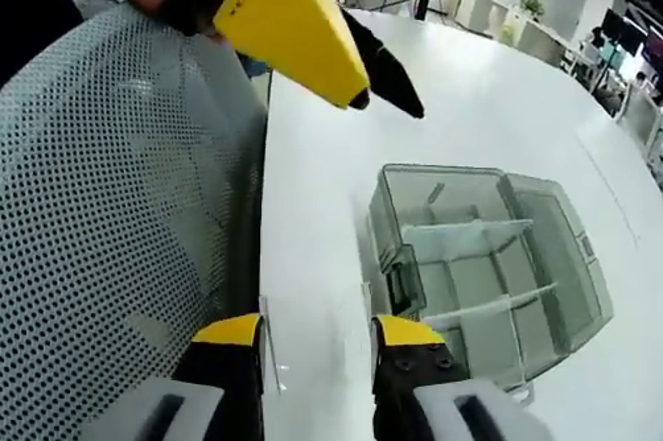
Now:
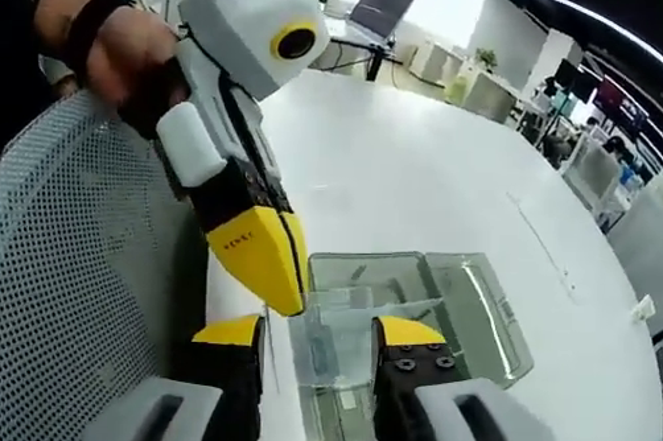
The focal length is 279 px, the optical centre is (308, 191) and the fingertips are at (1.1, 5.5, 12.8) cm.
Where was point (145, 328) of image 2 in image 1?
[196, 278]
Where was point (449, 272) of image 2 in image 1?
[529, 197]
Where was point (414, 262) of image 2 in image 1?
[494, 181]
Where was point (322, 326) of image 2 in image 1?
[405, 246]
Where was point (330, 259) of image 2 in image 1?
[406, 172]
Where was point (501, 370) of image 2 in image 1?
[585, 312]
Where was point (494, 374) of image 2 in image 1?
[579, 316]
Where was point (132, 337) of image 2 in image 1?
[180, 289]
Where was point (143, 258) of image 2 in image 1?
[190, 201]
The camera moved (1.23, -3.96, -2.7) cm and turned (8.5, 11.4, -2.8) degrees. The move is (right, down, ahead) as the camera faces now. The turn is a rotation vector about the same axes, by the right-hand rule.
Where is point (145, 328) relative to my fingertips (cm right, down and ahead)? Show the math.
Same point in image 1: (196, 278)
Lens distortion: too large to triangulate
Estimated depth: about 16.4 cm
Right of the camera: about -12.1 cm
Down from the camera: about 10.2 cm
Offset = (right, down, depth) - fingertips = (-12.1, 10.2, 16.4) - (1.1, 5.5, 12.8) = (-13.2, 4.7, 3.6) cm
Would closing now pinch that exact spot? no
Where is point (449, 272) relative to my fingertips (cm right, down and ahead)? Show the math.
Same point in image 1: (529, 197)
Lens distortion: too large to triangulate
Estimated depth: about 26.1 cm
Right of the camera: about 15.1 cm
Down from the camera: about 8.6 cm
Offset = (right, down, depth) - fingertips = (15.1, 8.6, 26.1) - (1.1, 5.5, 12.8) = (14.0, 3.1, 13.3) cm
Would closing now pinch that exact spot? no
